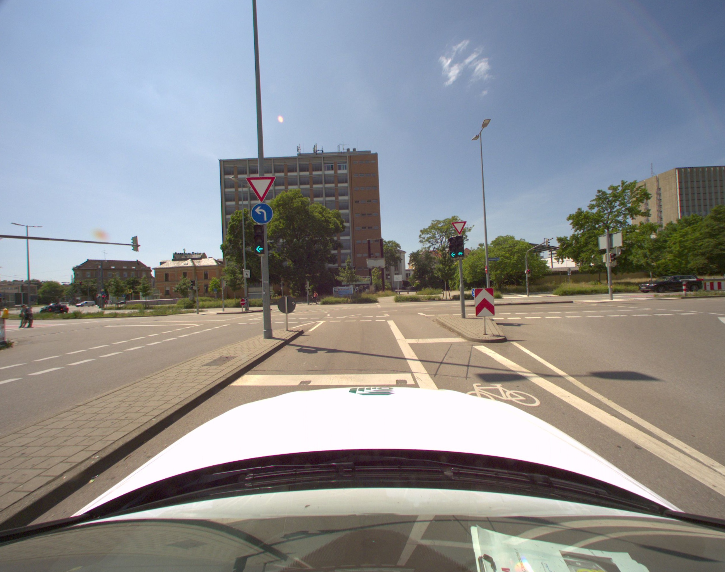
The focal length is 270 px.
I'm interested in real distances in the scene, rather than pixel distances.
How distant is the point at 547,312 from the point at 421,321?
586 cm

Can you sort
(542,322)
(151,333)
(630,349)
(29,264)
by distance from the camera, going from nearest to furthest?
1. (630,349)
2. (542,322)
3. (151,333)
4. (29,264)

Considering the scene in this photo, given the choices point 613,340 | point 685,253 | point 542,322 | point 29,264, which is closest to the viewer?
point 613,340

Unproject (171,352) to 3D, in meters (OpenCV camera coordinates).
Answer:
(-4.97, 1.70, 6.87)

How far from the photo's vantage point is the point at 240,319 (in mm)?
16063

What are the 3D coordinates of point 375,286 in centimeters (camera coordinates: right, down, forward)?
(139, 44, 4846)

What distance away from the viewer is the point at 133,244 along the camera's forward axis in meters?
20.7

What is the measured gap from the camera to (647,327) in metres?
7.86

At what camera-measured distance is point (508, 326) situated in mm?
9000

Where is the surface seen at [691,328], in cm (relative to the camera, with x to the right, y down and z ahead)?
(897, 120, 752)

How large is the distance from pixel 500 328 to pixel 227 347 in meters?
7.99

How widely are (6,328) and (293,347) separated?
12388 mm

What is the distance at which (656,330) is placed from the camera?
294 inches

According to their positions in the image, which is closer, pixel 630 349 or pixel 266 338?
pixel 630 349

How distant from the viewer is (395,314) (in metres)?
14.1

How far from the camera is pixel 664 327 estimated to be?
7.73m

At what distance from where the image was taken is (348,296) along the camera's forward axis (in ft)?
142

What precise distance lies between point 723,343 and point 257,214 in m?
11.5

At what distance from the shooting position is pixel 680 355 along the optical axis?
17.2 feet

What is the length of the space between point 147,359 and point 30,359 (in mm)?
4104

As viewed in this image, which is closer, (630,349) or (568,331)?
(630,349)

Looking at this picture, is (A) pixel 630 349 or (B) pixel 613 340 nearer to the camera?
(A) pixel 630 349

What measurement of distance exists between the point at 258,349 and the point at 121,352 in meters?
4.43
